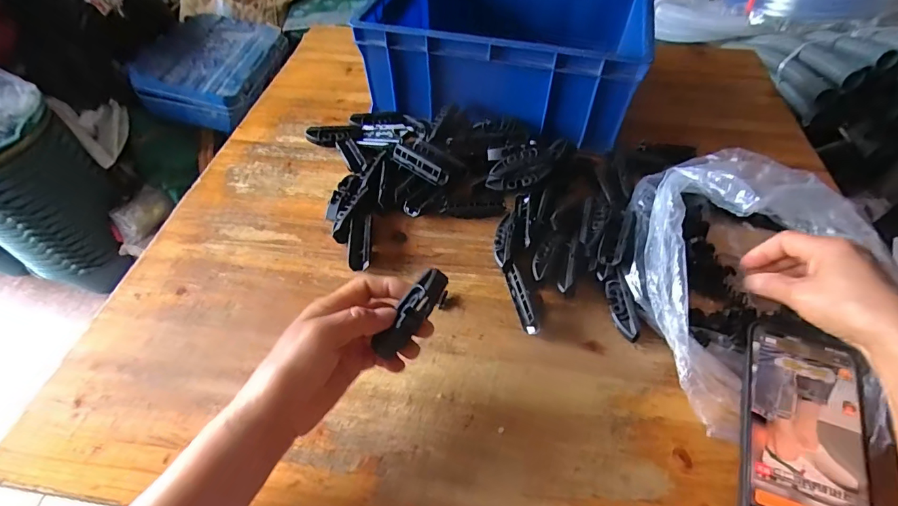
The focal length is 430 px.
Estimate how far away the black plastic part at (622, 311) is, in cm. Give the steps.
Edges: (612, 274), (632, 343)
True span ≈ 6.4 cm
Apparent span = sqrt((632 - 612)^2 + (343 - 274)^2) = 72 px
Distance from the camera = focal length * true span / apparent span = 430 * 6.4 / 72 = 38.2 cm
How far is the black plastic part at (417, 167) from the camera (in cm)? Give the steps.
Edges: (393, 149), (446, 183)
True span ≈ 7.0 cm
Apparent span = sqrt((446 - 393)^2 + (183 - 149)^2) = 63 px
Distance from the camera = focal length * true span / apparent span = 430 * 7.0 / 63 = 47.8 cm
